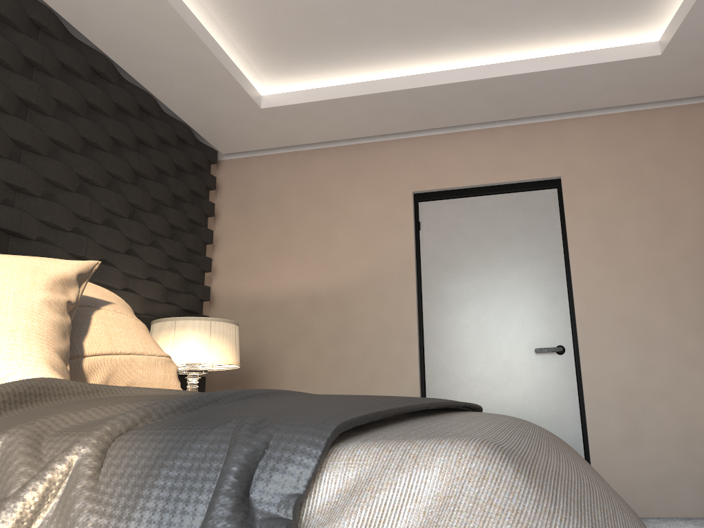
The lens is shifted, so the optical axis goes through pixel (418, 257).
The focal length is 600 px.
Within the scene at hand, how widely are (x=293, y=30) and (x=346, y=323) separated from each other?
1.83 m

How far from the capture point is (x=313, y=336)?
404 cm

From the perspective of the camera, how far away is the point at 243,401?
72 centimetres

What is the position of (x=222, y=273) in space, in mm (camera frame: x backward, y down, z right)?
(-4279, 113, -1388)

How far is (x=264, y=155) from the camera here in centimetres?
446

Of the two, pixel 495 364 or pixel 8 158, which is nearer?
pixel 8 158

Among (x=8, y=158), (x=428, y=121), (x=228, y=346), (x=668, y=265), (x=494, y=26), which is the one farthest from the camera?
(x=428, y=121)

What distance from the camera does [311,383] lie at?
3957 mm

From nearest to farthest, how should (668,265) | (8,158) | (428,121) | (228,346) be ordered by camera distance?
1. (8,158)
2. (228,346)
3. (668,265)
4. (428,121)

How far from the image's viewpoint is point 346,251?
4.14m

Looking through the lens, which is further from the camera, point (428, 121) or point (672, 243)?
point (428, 121)

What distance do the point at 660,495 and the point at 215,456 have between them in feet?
11.4

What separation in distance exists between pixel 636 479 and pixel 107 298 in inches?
118

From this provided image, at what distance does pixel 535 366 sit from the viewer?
3.77m

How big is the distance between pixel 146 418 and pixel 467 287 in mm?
3431

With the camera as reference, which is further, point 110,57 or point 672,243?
point 672,243

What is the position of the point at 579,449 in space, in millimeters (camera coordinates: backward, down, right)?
(-3602, 1143, 956)

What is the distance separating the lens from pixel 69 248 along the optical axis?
2847 millimetres

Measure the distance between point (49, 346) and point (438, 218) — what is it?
122 inches

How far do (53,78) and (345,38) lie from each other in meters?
1.48

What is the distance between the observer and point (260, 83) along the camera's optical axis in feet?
12.6

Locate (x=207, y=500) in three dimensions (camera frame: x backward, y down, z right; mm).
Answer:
(-492, 197, -171)

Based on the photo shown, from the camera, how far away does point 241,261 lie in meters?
4.27
